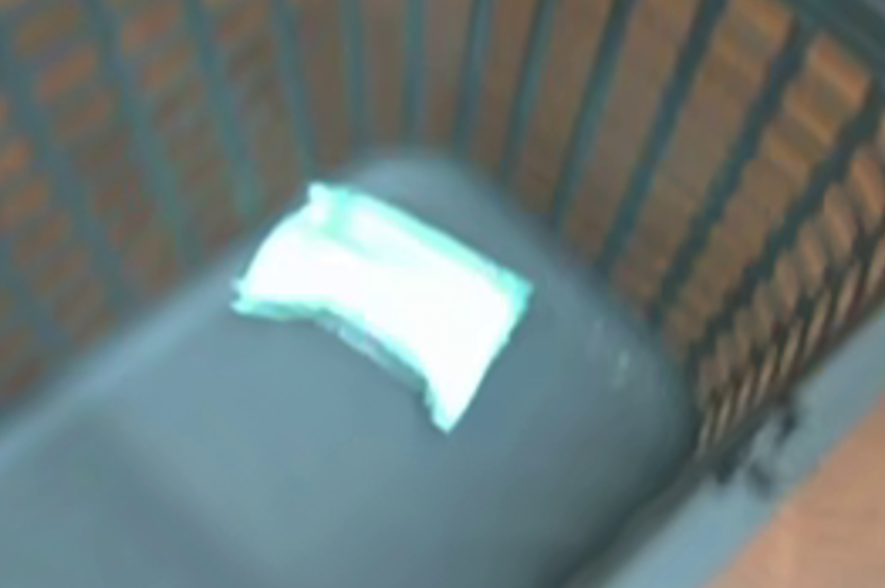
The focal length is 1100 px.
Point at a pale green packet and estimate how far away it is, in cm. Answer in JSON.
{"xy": [356, 268], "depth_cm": 51.4}
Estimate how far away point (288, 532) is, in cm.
48.8
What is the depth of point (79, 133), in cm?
40.4
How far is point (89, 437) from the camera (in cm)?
49.2
